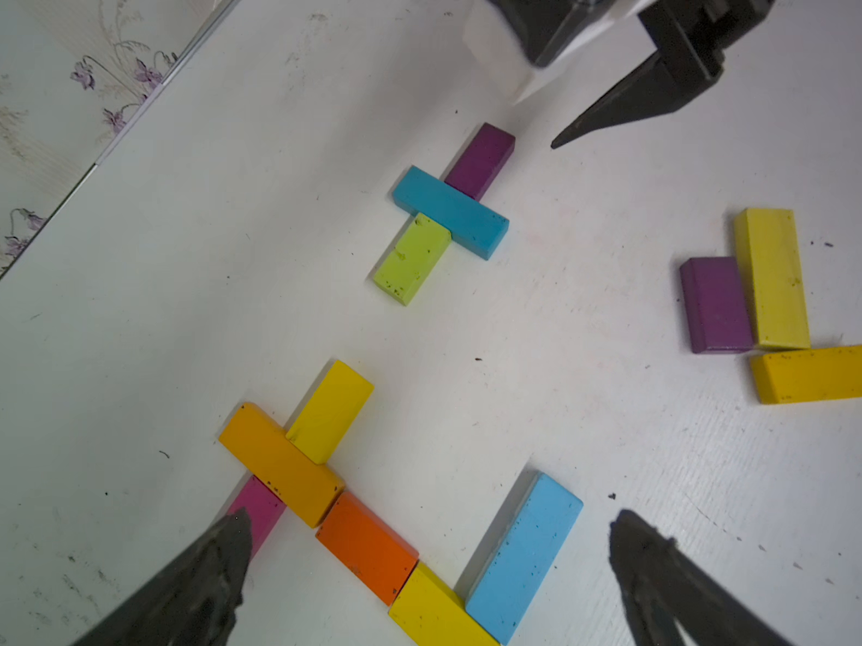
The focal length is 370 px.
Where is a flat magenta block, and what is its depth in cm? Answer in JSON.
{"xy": [259, 506], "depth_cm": 24.0}
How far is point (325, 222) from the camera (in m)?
0.304
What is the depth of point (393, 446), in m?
0.253
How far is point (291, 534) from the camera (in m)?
0.247
